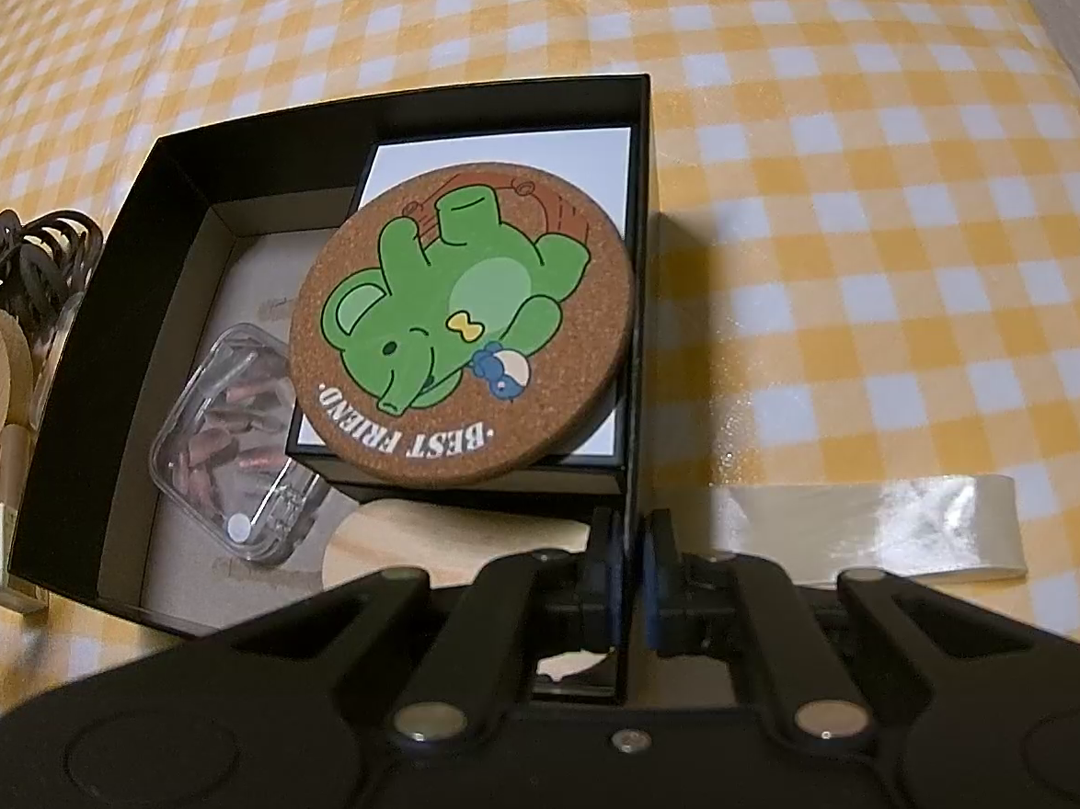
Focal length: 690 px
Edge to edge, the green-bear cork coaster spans 10 cm.
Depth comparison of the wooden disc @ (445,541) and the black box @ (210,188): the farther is the black box.
